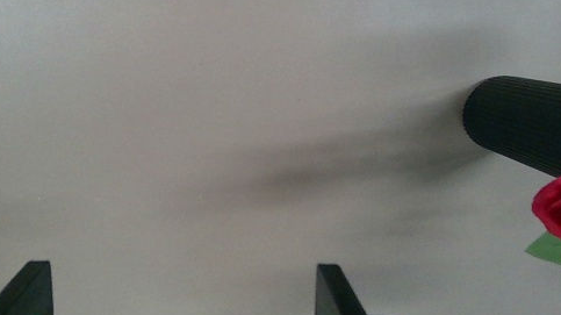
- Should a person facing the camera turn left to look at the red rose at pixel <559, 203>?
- Yes.
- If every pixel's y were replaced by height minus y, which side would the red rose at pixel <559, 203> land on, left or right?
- Right.
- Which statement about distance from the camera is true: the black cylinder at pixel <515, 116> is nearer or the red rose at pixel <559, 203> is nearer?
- The red rose is nearer.
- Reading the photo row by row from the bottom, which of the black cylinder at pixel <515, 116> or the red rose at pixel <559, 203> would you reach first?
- The red rose.
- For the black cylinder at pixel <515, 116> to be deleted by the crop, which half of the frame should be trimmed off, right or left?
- Right.
